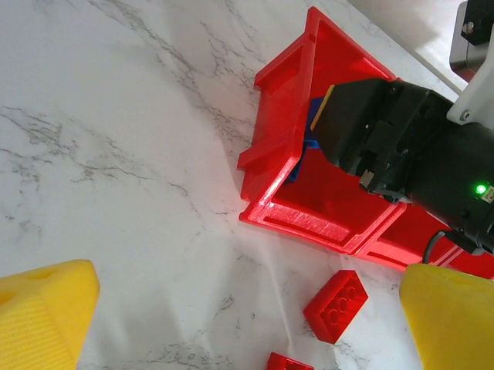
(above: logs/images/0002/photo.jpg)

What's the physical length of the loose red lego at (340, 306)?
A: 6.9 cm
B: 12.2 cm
A

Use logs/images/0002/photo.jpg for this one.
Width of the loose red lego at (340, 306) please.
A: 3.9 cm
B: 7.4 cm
A

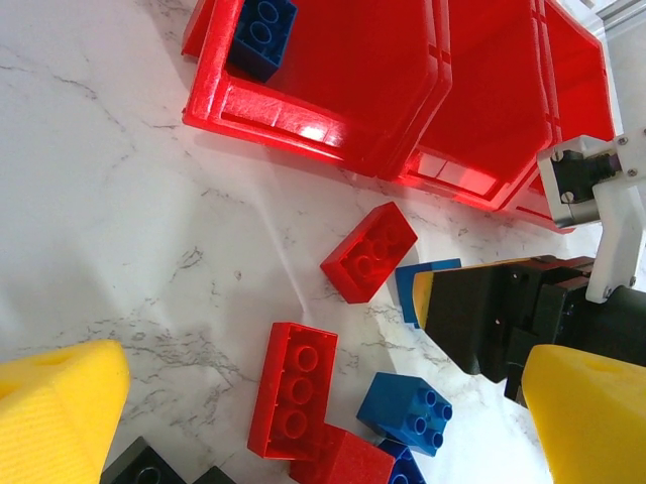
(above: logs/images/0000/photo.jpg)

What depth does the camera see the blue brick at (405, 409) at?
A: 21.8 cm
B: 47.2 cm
A

